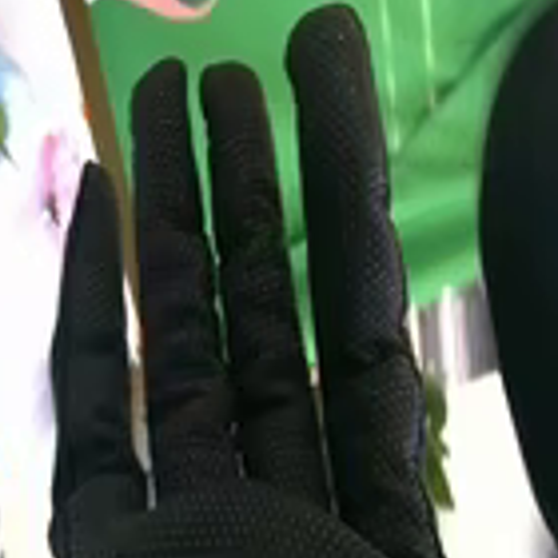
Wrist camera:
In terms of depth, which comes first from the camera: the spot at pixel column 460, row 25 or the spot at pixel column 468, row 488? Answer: spot at pixel column 460, row 25
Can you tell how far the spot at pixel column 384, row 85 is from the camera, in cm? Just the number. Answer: 138
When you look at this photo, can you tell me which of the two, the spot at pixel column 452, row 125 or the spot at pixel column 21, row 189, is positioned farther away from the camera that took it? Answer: spot at pixel column 452, row 125
